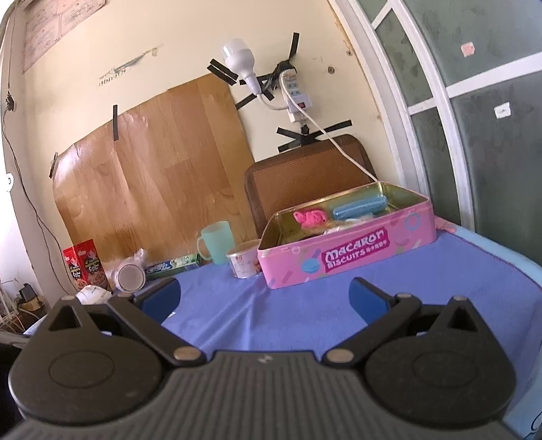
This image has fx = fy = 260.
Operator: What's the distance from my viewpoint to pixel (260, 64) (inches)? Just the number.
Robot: 26.1
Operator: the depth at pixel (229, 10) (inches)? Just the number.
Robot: 24.5
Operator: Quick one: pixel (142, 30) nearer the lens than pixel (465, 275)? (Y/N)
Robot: N
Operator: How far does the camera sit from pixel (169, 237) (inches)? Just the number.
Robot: 29.7
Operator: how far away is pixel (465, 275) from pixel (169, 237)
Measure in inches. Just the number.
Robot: 29.5
